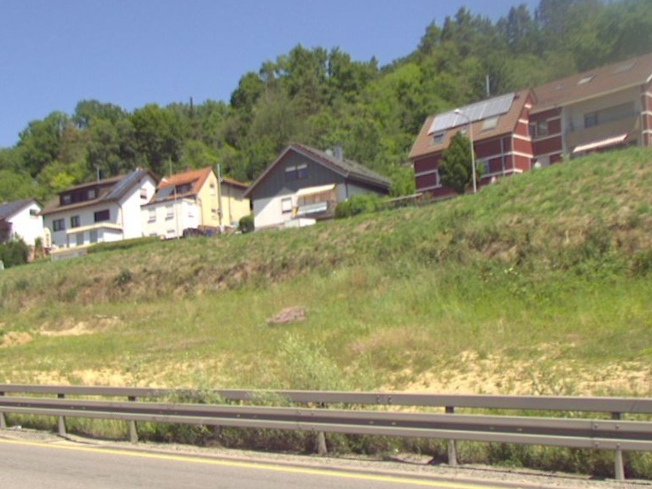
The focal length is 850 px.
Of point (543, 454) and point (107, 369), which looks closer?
point (543, 454)

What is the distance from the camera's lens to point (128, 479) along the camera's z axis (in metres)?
9.98

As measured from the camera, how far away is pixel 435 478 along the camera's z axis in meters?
9.48

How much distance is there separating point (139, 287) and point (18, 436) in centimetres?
4650

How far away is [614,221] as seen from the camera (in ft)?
105

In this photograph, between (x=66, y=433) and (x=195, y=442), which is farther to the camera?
(x=66, y=433)

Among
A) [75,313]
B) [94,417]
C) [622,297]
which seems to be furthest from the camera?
[75,313]

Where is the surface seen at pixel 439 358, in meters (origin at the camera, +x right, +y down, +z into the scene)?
(2.95, 2.94, 22.68)

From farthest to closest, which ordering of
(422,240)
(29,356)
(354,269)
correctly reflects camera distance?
(354,269)
(422,240)
(29,356)

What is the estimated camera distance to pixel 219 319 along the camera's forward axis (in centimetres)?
4277

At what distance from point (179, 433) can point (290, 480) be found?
422 centimetres

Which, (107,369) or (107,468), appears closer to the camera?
(107,468)

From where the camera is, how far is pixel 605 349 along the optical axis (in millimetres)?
19857

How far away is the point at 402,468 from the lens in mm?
10240

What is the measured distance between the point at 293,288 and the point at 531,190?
14.3 m

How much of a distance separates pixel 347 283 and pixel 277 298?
559 centimetres

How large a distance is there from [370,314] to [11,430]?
18590 mm

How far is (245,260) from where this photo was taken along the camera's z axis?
183 ft

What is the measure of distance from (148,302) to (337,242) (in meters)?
14.8

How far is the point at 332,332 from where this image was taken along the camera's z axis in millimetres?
31046

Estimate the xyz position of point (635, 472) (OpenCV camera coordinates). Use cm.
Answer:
(336, 243, 946)

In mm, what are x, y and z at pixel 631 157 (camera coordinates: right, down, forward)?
(12531, -3386, 37249)

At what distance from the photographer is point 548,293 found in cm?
2897
